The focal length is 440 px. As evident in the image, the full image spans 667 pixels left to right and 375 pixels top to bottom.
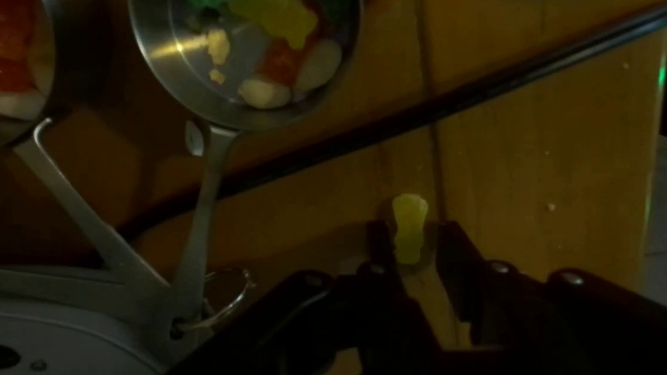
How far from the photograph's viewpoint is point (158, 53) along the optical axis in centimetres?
12.1

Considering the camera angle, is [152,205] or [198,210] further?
[152,205]

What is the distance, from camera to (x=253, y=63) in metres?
0.142

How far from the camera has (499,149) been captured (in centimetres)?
15.8

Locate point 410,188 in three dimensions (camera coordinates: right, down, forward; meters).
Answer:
(0.029, 0.000, 0.164)

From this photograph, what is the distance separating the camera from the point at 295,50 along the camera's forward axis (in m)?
0.132

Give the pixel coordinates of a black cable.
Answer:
(334,148)

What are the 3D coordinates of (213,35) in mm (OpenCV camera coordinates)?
(-38, -48, 138)

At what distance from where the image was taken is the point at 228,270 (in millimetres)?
158

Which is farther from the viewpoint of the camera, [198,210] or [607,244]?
[607,244]

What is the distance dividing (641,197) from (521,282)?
85 mm

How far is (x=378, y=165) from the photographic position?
16.0cm

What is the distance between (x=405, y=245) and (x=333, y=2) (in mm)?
92

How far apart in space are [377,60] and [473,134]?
44mm

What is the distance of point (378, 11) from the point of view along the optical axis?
140 mm

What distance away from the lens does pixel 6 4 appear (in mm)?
123

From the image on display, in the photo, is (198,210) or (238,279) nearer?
(198,210)

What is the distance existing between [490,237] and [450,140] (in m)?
0.044
